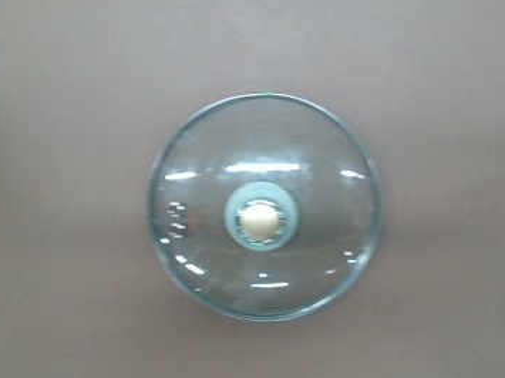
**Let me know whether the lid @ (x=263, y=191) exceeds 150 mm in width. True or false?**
True.

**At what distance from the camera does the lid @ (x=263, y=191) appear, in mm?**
568 mm.

